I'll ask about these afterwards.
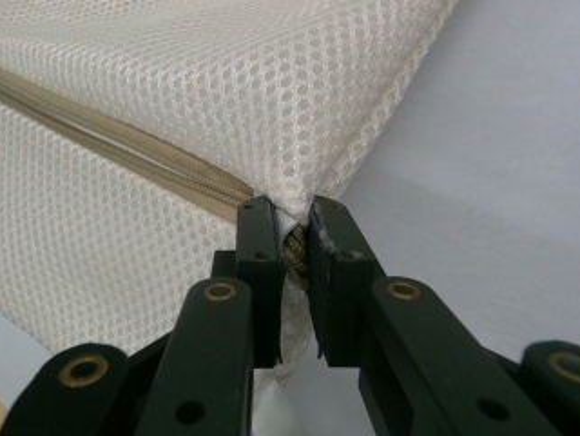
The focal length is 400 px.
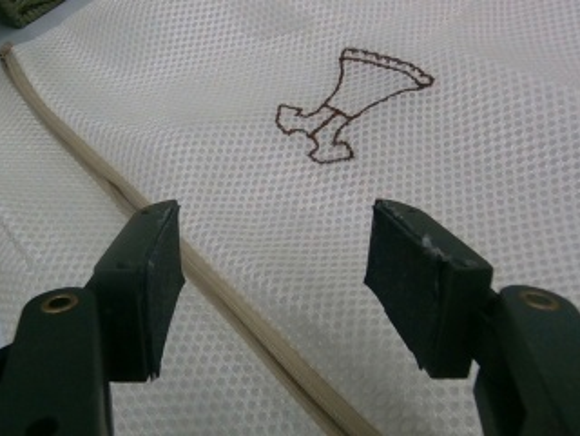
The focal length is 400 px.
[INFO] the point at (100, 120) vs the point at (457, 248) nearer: The point at (457, 248)
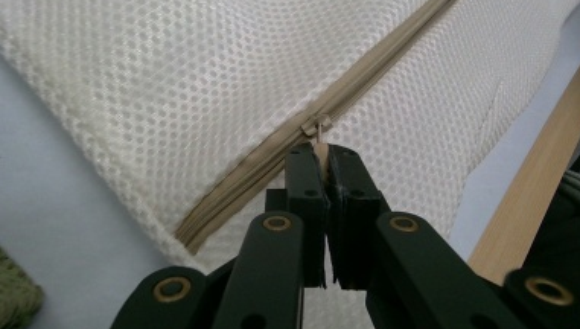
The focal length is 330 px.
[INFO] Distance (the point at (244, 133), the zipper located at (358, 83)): 0.058 m
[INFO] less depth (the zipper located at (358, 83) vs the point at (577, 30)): The zipper located at (358, 83)
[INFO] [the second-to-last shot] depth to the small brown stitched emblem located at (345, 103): 0.204 m
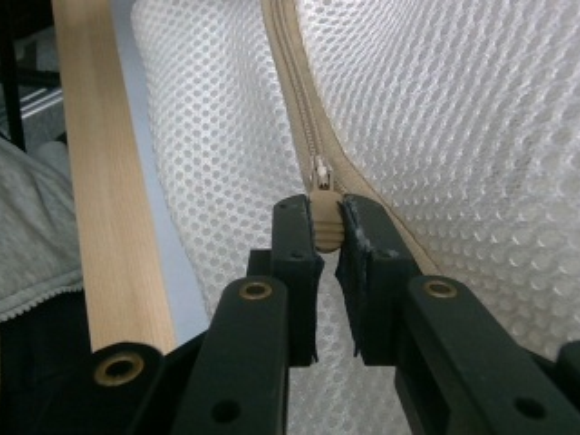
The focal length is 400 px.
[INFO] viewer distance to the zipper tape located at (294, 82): 0.144 m
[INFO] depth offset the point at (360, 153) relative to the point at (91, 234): -0.093 m
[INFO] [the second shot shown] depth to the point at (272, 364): 0.148 m
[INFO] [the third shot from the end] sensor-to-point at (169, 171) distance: 0.191 m
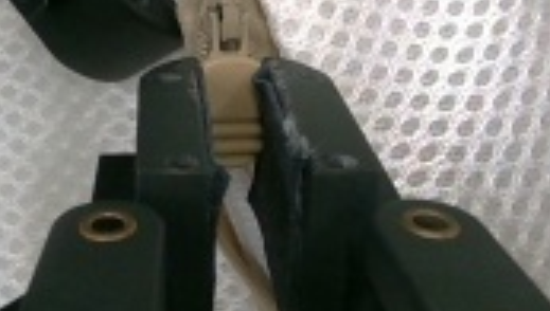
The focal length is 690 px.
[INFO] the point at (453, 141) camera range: 0.107 m
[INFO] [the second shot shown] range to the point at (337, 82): 0.210 m
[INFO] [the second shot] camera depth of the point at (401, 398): 0.140 m
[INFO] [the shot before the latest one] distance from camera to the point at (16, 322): 0.215 m
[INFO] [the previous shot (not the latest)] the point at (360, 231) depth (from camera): 0.084 m
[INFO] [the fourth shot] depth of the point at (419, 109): 0.118 m
